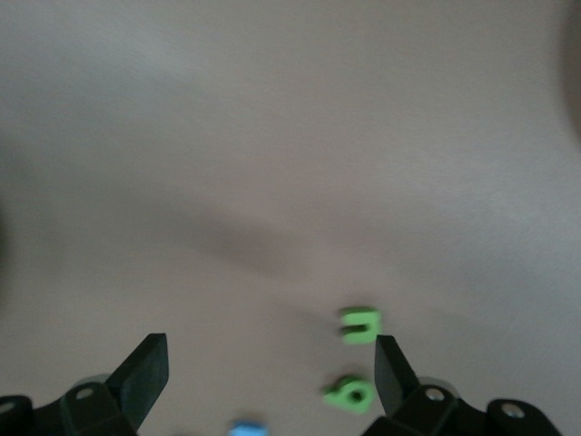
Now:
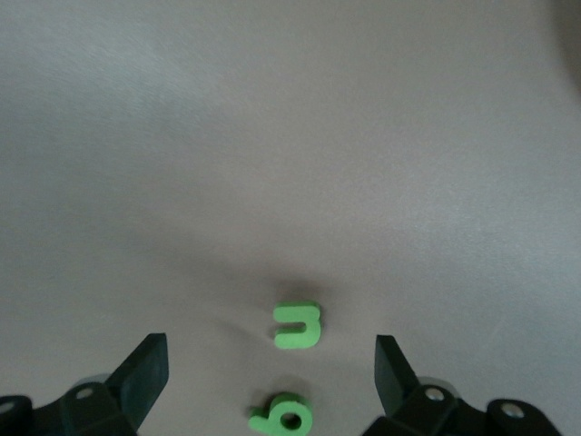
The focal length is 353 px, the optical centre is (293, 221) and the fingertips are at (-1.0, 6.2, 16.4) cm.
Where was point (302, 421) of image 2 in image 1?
[366, 395]
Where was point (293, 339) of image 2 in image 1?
[357, 336]
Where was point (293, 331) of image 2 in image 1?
[356, 330]
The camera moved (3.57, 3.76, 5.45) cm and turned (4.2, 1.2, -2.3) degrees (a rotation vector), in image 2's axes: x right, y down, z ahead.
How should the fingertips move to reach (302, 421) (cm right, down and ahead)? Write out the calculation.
Match in image 1: (366, 395)
Lens distortion: small
With the camera's turn undone = (366, 395) rotated by (-4.2, -1.2, 2.3) degrees = (353, 430)
Disparity in x = 353 − 302 = 51 px
Pixels from centre = 353 − 293 = 60 px
Depth = (focal length × move right − pixels from centre × move ahead) ÷ disparity = (353 × 3.57 − 60 × 5.45) ÷ 51 = (1260.21 − 327) ÷ 51 = 933.21 ÷ 51 = 18.3 cm
Right of the camera = (x − centre x) × depth ÷ focal length = (302 − 293) × 18.3 ÷ 353 = 0.5 cm
Down from the camera = (y − centre y) × depth ÷ focal length = (421 − 221) × 18.3 ÷ 353 = 10.4 cm
From the fingertips = (right, down, depth) − fingertips = (0.5, 10.4, 18.3) − (-1.0, 6.2, 16.4) = (1.5, 4.2, 1.9) cm
Between the fingers? no
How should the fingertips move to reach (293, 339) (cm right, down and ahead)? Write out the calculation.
Match in image 1: (357, 336)
Lens distortion: small
With the camera's turn undone = (357, 336) rotated by (-4.2, -1.2, 2.3) degrees = (346, 367)
Disparity in x = 346 − 293 = 53 px
Pixels from centre = 346 − 293 = 53 px
Depth = (focal length × move right − pixels from centre × move ahead) ÷ disparity = (353 × 3.57 − 53 × 5.45) ÷ 53 = (1260.21 − 288.85) ÷ 53 = 971.36 ÷ 53 = 18.3 cm
Right of the camera = (x − centre x) × depth ÷ focal length = (293 − 293) × 18.3 ÷ 353 = 0.0 cm
Down from the camera = (y − centre y) × depth ÷ focal length = (339 − 221) × 18.3 ÷ 353 = 6.1 cm
From the fingertips = (right, down, depth) − fingertips = (0.0, 6.1, 18.3) − (-1.0, 6.2, 16.4) = (1.0, -0.1, 1.9) cm
Between the fingers? no
